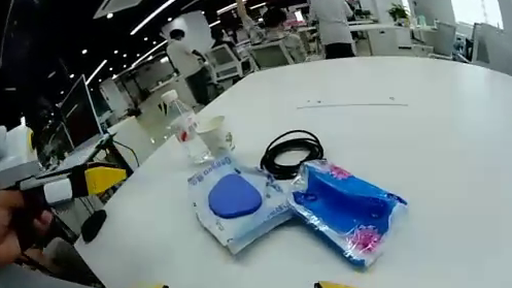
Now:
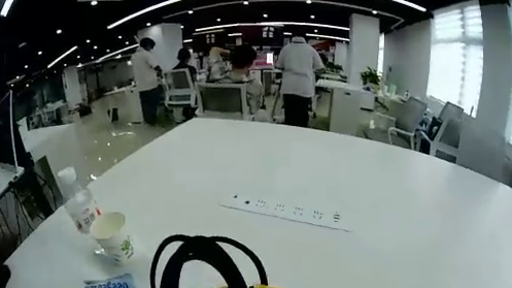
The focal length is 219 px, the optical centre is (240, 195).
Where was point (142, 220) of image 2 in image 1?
[234, 132]
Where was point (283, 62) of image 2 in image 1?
[316, 14]
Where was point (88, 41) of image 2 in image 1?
[116, 52]
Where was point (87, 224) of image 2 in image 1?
[191, 131]
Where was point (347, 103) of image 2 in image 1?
[385, 44]
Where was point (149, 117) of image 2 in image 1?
[201, 99]
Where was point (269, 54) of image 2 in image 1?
[297, 12]
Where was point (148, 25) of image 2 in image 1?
[170, 20]
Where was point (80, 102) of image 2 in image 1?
[127, 108]
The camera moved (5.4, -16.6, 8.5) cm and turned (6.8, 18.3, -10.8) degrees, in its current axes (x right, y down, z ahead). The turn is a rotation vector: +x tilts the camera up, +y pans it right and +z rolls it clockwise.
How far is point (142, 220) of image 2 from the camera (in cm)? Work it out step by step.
In image 1: (234, 132)
Lens distortion: too large to triangulate
Depth ≈ 44.6 cm
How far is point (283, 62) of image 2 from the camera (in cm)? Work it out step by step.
In image 1: (316, 14)
Lens distortion: too large to triangulate
Depth ≈ 215.3 cm
